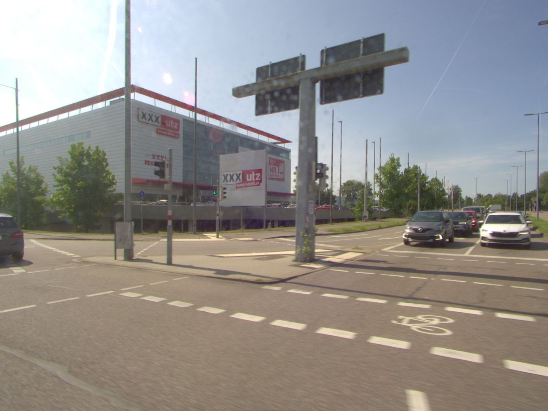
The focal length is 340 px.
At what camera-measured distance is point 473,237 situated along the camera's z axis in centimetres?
2060

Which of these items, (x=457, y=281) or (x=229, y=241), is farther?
(x=229, y=241)

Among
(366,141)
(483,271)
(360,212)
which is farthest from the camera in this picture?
(360,212)

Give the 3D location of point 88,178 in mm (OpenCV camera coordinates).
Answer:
(-16830, -2361, 30426)

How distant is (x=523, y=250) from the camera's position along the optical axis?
13756mm

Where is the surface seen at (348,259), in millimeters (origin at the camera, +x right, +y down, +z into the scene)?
(2571, 1779, 11630)

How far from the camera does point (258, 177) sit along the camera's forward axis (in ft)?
87.3

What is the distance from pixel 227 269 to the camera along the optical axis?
9.25 m

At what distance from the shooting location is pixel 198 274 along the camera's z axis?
872cm

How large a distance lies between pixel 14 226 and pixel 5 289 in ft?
14.9

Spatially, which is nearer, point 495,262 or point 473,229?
point 495,262

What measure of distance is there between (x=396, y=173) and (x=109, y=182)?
44179 mm

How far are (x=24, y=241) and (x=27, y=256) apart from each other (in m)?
0.63

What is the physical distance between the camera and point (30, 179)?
3721 centimetres

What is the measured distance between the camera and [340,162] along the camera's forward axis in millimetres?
50829

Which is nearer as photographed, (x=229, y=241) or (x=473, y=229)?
(x=229, y=241)

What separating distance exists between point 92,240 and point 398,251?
650 inches

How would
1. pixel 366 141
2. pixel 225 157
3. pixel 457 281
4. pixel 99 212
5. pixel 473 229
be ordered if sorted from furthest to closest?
1. pixel 366 141
2. pixel 99 212
3. pixel 225 157
4. pixel 473 229
5. pixel 457 281

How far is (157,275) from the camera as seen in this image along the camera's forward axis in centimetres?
862

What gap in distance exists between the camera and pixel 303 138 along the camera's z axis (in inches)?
429

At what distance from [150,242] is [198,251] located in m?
5.83

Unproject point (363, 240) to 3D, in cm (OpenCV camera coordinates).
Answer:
(509, 193, 1899)

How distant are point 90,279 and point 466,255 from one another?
12331 mm
